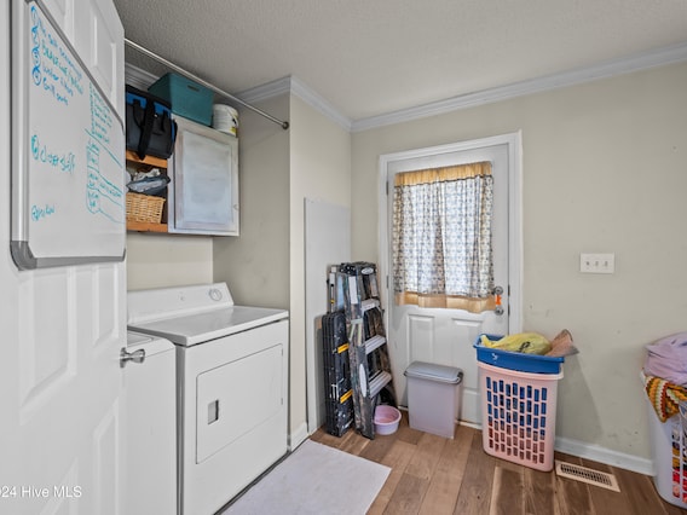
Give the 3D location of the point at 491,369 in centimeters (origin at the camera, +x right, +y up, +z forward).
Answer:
(96, -72, 203)

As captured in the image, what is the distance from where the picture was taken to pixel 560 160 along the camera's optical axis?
210cm

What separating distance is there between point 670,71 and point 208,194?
294 cm

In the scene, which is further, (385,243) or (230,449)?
(385,243)

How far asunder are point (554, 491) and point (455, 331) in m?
1.09

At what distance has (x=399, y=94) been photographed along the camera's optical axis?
240 cm

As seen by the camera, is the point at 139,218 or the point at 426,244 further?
the point at 426,244

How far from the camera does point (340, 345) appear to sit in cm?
237

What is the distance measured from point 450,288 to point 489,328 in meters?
0.41

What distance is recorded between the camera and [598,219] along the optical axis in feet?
6.53

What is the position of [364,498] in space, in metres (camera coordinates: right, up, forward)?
(0.12, -1.31, 1.75)

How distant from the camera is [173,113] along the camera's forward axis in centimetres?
199

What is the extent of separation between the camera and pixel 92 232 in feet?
2.77

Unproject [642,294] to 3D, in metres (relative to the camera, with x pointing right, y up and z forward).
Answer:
(1.84, -0.23, 1.87)

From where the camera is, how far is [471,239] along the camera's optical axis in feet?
7.84

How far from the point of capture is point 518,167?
223 centimetres

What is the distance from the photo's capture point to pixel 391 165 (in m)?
2.78

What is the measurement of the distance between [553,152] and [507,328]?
1269 millimetres

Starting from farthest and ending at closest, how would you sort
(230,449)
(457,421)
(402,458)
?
1. (457,421)
2. (402,458)
3. (230,449)

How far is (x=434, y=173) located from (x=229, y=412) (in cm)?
216

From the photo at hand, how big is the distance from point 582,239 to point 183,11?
2635mm

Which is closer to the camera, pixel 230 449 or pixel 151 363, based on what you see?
pixel 151 363

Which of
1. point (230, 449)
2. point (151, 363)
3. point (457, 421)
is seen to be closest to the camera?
point (151, 363)
